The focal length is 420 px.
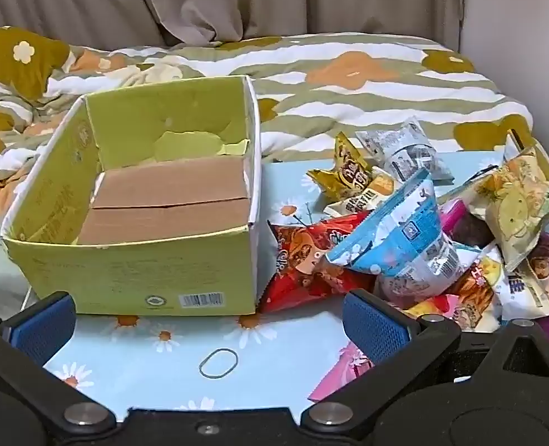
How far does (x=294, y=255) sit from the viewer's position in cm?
39.5

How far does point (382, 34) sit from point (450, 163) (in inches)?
41.38

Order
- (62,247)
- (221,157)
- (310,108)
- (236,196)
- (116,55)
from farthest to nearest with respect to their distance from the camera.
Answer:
(116,55), (310,108), (221,157), (236,196), (62,247)

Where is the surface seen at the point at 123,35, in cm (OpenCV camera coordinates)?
(-58.7, -75.6, 146.2)

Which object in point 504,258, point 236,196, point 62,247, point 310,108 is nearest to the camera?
point 62,247

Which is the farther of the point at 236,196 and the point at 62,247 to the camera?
the point at 236,196

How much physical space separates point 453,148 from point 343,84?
0.384 meters

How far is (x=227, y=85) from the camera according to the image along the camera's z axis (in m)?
0.545

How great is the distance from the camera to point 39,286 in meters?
0.367

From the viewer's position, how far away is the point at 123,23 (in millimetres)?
1429

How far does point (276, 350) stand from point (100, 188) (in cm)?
34.6

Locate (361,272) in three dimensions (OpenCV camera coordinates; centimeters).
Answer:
(8.0, 4.6, 37.3)

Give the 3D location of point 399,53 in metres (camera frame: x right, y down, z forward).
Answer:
(0.432, -0.549, 1.256)

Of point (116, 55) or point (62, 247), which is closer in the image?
point (62, 247)

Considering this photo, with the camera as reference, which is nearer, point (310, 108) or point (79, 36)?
point (310, 108)

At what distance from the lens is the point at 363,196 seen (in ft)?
1.511

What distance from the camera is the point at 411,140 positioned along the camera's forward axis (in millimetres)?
527

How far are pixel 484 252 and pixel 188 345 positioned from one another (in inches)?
12.33

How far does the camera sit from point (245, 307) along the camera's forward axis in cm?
39.9

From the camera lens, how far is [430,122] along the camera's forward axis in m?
0.992

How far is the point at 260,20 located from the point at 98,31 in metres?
0.658

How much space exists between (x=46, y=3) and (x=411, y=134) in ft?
4.948

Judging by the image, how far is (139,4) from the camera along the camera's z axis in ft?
4.471
